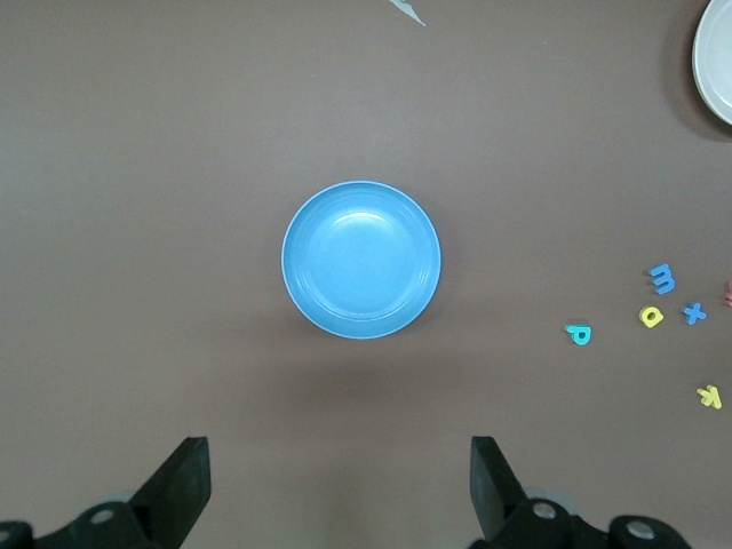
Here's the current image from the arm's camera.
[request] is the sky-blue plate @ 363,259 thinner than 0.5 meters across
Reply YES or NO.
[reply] YES.
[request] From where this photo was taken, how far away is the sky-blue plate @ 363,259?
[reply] 566 millimeters.
